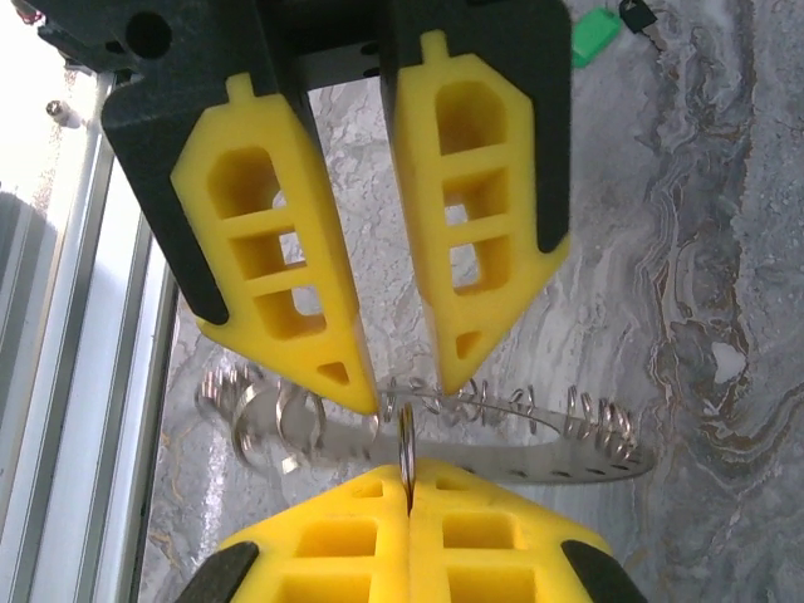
In gripper coordinates, the vertical delta from the gripper's pointing axis to the green key at (x=597, y=38) is 0.091 m up.
The green key at (x=597, y=38) lies ahead of the gripper tips, along the gripper axis, by 0.265 m.
To be in line with the green key at (x=597, y=38), the fingertips should slide 0.117 m to the right.
